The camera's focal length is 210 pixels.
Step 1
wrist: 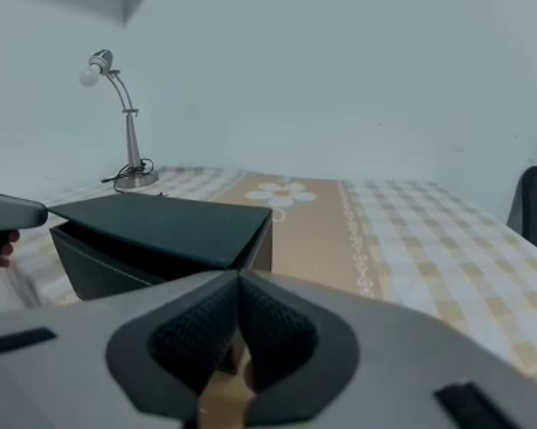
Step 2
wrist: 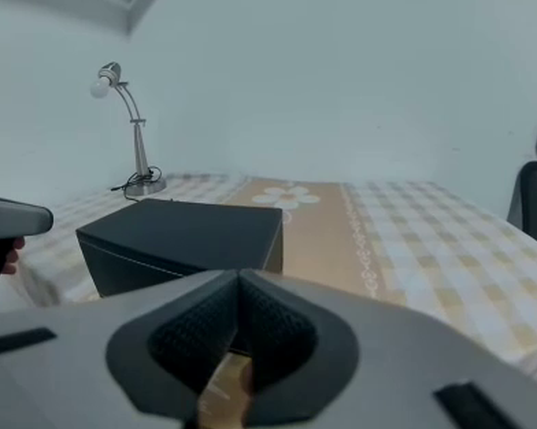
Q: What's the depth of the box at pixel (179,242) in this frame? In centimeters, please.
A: 17.1 centimetres
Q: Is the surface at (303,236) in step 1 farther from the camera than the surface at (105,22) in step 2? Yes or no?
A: no
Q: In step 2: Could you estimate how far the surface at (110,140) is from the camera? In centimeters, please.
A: 66.4 centimetres
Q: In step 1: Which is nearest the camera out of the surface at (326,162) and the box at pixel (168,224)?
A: the box at pixel (168,224)
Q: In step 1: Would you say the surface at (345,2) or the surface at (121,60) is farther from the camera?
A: the surface at (121,60)
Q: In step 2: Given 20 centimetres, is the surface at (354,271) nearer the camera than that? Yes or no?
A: no
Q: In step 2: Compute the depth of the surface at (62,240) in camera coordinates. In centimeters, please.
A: 30.7 centimetres
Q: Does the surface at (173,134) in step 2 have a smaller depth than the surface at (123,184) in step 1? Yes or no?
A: no
